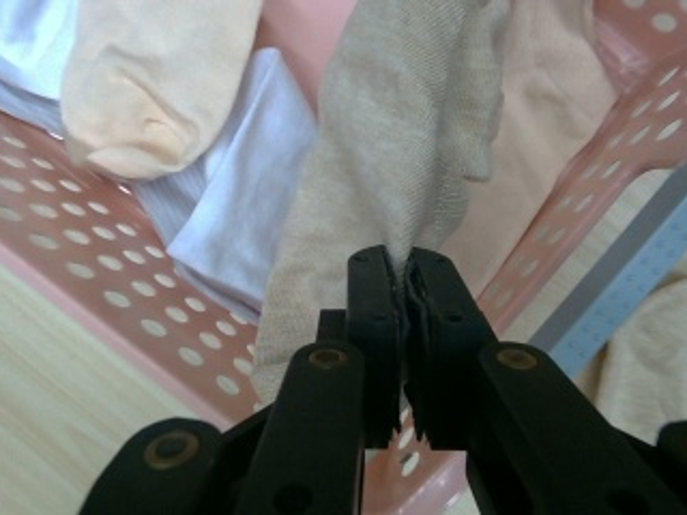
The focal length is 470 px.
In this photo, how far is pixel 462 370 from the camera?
77 millimetres

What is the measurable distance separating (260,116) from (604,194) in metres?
0.128

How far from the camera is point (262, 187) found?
0.187 metres

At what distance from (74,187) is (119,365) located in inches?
3.45

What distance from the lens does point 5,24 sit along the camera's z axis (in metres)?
0.202

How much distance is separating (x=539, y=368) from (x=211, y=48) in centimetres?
17.2

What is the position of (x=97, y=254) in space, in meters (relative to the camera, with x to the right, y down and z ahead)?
(-0.087, -0.001, 0.168)

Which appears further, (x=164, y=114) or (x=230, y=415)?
(x=164, y=114)

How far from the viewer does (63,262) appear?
0.495 ft

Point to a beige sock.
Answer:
(389, 151)

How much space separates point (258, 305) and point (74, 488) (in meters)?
0.151

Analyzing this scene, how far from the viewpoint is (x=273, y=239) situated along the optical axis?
18.9cm

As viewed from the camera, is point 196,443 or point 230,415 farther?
point 230,415

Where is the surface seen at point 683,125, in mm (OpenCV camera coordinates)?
(107, -41, 142)

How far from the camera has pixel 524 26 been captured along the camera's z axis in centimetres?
18.5

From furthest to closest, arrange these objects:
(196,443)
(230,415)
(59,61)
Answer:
(59,61) → (230,415) → (196,443)

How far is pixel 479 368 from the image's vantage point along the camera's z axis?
7.0 centimetres

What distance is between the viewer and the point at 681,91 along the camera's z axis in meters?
0.156
